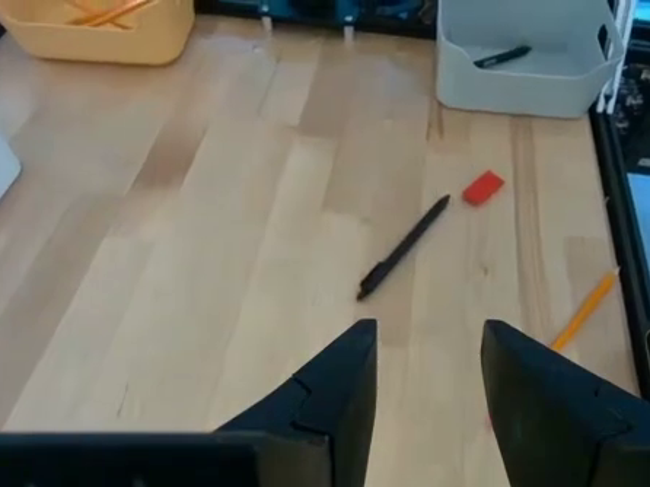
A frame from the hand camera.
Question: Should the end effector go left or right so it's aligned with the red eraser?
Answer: Right.

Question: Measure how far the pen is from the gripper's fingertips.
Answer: ~328 mm.

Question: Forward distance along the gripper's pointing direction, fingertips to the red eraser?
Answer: ~383 mm.

